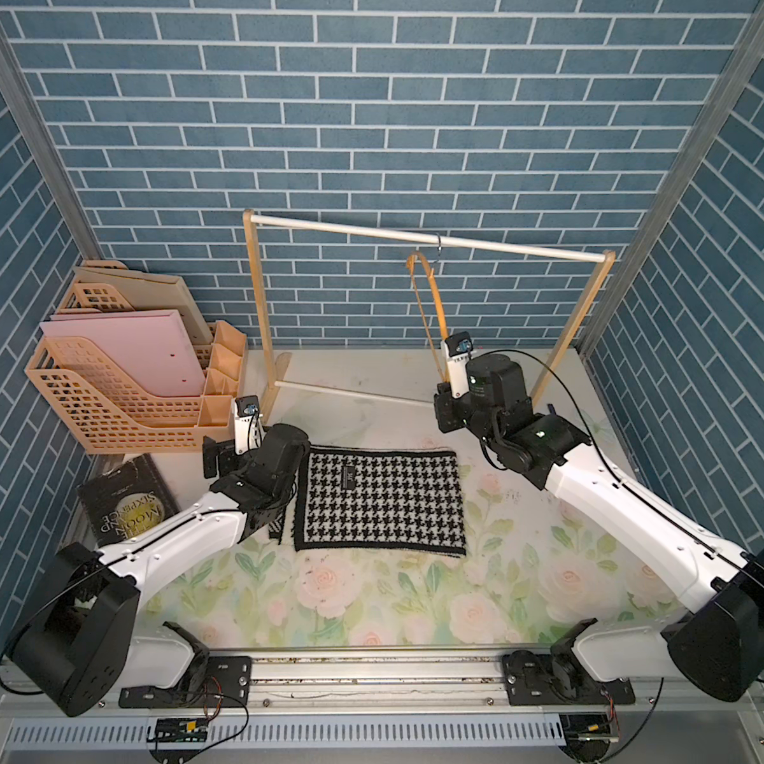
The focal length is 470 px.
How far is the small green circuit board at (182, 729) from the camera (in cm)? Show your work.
Opposite edges: (156, 729), (208, 729)
True size ≈ 8.2 cm
Size in the image = 208 - 156 = 52 px
Distance = focal length · true size / size in the image = 470 · 8.2 / 52 = 74.1 cm
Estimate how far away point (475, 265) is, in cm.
107.3
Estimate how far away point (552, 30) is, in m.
0.738
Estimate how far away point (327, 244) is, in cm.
103.5
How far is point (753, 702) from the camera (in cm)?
74.5
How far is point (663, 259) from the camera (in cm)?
97.8
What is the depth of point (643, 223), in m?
0.992
